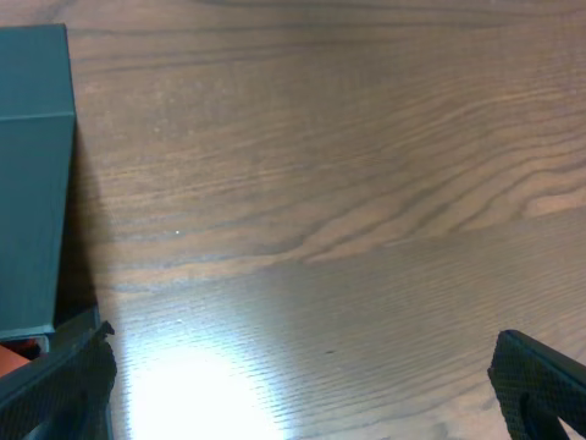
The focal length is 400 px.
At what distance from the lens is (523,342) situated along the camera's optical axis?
0.08m

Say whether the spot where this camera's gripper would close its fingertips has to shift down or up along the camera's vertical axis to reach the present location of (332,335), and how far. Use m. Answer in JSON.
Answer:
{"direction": "down", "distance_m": 0.074}

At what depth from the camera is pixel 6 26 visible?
1.103ft

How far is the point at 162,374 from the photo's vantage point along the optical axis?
35.5 cm

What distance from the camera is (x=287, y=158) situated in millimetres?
365

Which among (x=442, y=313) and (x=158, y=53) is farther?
(x=442, y=313)

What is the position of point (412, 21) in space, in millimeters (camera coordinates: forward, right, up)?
(377, 115, 191)

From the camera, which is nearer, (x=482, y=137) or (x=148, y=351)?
(x=148, y=351)

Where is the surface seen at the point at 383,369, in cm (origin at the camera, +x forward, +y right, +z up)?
(37.9, 8.8, -14.4)

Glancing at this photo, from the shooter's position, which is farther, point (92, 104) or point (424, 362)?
point (424, 362)

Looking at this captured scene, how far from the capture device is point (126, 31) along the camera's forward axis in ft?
1.14

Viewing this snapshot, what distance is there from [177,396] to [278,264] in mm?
149

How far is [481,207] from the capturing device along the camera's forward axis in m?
0.39

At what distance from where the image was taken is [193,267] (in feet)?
1.17

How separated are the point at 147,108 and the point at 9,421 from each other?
1.069 ft

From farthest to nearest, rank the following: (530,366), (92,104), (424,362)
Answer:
(424,362)
(92,104)
(530,366)

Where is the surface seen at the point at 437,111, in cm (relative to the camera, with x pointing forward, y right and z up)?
(38.2, 14.1, 10.5)

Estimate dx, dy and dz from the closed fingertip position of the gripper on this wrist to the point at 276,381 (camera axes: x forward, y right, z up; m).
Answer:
(0.272, -0.016, -0.115)

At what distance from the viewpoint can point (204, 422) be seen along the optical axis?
14.16 inches

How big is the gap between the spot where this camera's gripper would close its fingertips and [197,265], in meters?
0.28

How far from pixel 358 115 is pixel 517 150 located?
0.17m

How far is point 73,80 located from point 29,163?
82 mm

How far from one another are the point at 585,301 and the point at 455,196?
0.18 metres

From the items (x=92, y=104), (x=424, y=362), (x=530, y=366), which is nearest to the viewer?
(x=530, y=366)

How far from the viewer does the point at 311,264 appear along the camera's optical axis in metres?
0.37

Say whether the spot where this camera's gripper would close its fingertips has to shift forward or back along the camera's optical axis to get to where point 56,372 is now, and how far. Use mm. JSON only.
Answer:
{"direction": "back", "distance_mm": 20}

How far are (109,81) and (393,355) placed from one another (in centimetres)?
36.2
